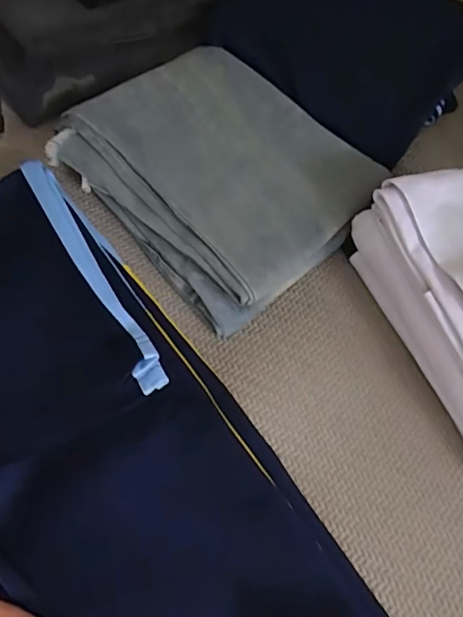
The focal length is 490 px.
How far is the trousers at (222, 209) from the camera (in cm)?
46.0
